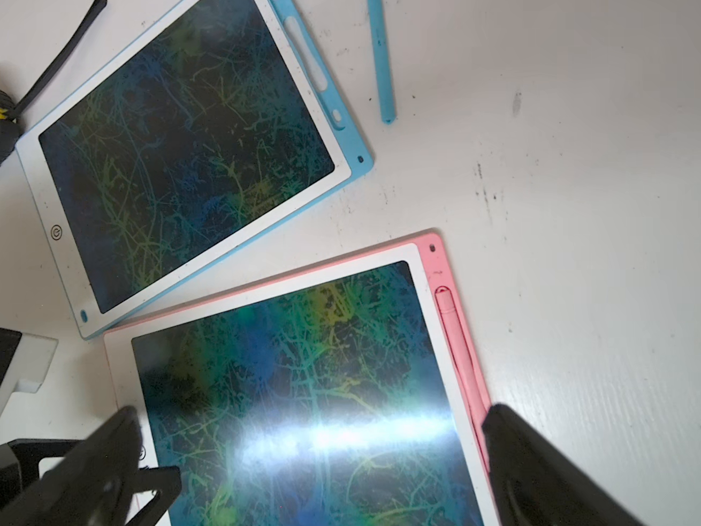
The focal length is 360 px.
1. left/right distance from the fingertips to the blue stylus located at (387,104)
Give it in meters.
Right: 0.055 m.
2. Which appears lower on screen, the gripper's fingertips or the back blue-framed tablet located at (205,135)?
The gripper's fingertips.
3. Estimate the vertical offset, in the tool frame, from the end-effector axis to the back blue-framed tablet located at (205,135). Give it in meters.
Up: 0.023 m.
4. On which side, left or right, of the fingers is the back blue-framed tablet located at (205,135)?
Left.
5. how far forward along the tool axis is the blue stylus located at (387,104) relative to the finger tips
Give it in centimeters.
18.6 cm.
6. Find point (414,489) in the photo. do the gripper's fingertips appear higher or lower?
Higher.
